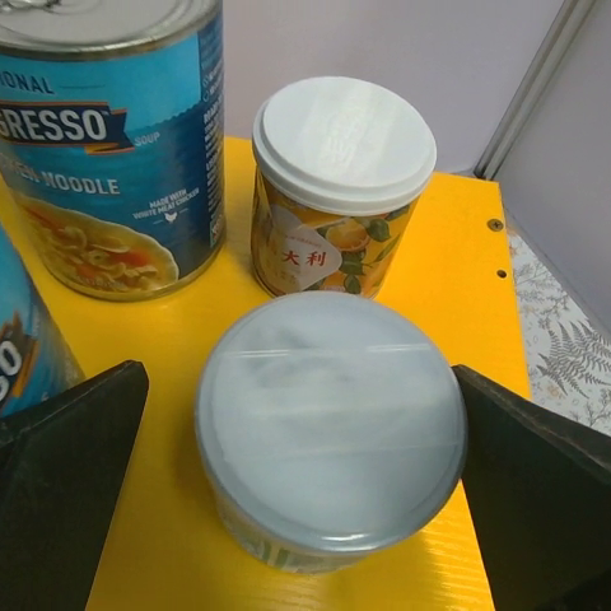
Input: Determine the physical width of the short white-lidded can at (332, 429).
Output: 6.5 centimetres.
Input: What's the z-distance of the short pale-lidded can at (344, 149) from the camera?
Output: 16.8 centimetres.
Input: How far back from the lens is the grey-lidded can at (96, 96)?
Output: 13.2 centimetres.
